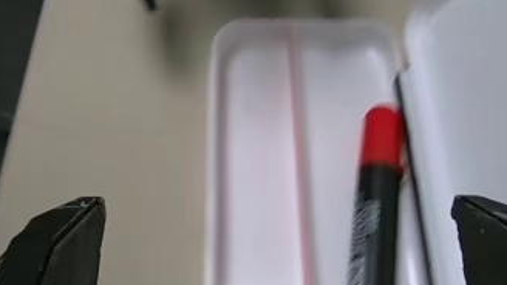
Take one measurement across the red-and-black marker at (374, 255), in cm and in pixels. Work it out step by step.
Real size ≈ 1.6 cm
Edge pixels: (351, 254), (394, 257)
Apparent size = √((394 − 351)² + (257 − 254)²) = 43 px
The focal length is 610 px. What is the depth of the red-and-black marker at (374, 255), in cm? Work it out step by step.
Depth = focal length × real size ÷ apparent size = 610 × 1.6 ÷ 43 = 22.7 cm
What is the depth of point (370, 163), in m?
0.249
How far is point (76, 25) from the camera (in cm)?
31.1
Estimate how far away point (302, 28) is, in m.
0.297
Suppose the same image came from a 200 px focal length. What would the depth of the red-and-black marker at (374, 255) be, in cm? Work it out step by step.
Depth = focal length × real size ÷ apparent size = 200 × 1.6 ÷ 43 = 7.4 cm
